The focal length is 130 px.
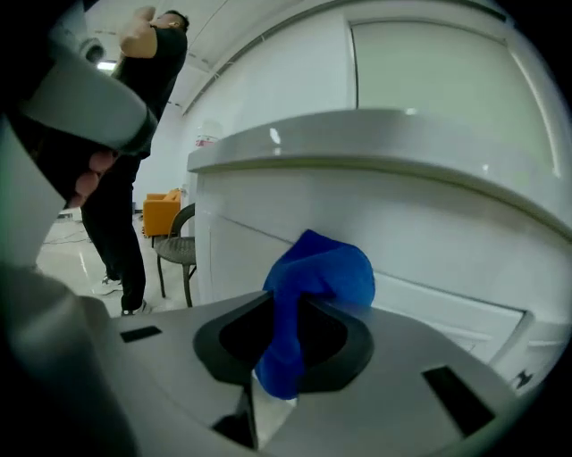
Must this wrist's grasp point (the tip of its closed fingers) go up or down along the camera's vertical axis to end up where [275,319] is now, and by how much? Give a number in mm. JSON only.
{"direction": "down", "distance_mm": 22}

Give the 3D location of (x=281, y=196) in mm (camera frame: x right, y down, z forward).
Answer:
(-7, -35, 166)

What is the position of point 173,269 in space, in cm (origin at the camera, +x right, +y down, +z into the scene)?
(-92.7, 36.0, 88.4)

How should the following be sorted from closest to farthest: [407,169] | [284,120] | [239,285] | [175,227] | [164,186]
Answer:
[407,169]
[284,120]
[239,285]
[175,227]
[164,186]

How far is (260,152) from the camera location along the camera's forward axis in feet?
0.47

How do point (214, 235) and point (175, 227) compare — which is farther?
point (175, 227)

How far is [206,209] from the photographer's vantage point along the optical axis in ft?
0.95

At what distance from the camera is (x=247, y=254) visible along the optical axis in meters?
0.22

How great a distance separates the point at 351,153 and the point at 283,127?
0.08 meters

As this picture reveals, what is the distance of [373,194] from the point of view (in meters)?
0.11

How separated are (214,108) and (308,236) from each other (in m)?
2.10

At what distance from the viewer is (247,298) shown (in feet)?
0.29

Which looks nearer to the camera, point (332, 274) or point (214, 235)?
point (332, 274)

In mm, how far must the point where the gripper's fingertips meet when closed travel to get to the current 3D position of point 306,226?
74

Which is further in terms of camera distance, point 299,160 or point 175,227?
point 175,227

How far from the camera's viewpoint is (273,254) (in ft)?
0.61

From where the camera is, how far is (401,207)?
96mm

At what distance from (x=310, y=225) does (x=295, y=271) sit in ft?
0.21

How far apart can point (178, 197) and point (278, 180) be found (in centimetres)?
172.4

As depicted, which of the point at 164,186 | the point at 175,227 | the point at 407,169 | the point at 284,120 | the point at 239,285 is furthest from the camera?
the point at 164,186

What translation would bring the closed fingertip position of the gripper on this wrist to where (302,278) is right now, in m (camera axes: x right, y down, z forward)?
(0.018, -0.013, -0.010)

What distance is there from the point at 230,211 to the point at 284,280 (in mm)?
181

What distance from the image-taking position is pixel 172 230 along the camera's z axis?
27.90 inches

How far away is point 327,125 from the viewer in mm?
99

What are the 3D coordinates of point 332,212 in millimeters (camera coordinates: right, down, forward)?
(46, -12, 132)

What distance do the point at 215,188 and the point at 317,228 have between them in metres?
0.23

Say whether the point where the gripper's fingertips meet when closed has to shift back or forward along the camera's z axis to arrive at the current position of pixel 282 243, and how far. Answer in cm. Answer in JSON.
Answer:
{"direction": "forward", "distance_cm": 6.6}
